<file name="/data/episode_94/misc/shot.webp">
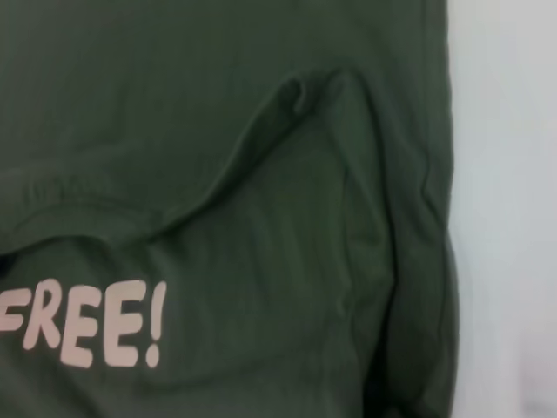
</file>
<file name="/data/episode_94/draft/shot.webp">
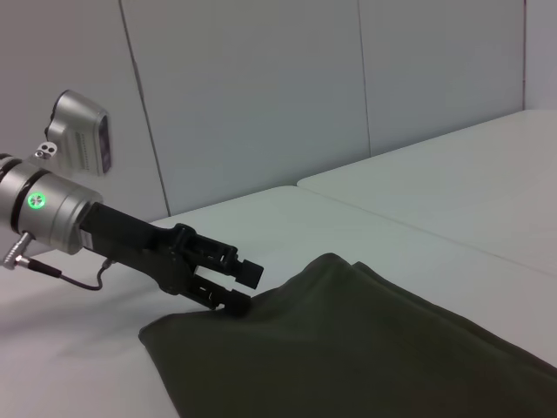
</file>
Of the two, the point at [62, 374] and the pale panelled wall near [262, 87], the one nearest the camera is the point at [62, 374].
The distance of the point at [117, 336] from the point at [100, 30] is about 0.422 metres.
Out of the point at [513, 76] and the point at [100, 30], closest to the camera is the point at [100, 30].
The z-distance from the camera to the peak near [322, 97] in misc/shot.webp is 0.305 metres.
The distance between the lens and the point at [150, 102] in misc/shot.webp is 0.379 metres.
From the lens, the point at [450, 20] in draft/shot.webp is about 0.971 metres away.
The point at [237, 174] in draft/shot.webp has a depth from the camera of 0.843 metres.
